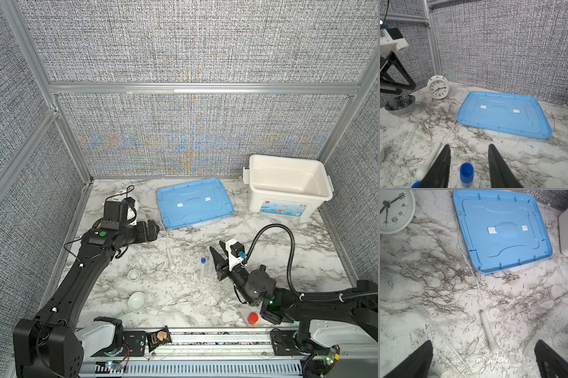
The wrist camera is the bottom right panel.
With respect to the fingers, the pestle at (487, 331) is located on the right.
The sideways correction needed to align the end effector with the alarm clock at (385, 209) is seventeen centimetres to the left.
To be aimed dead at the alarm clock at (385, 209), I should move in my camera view up.
